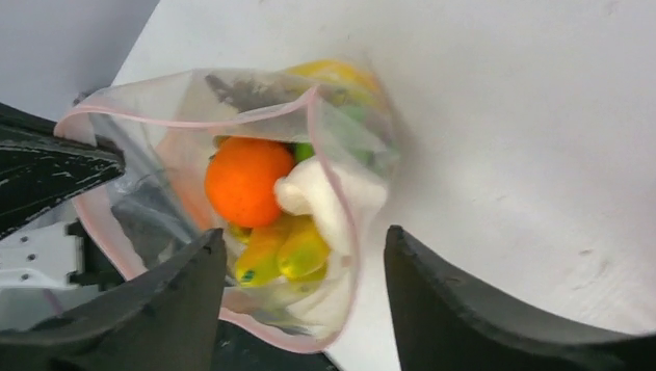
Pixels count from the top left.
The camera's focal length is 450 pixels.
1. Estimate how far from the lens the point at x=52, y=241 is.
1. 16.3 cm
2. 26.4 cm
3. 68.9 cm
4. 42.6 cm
4
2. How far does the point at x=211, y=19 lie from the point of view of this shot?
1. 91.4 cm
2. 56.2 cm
2
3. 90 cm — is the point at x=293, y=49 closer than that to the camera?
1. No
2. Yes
2
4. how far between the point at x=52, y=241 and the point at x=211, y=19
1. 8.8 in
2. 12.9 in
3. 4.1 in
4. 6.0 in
2
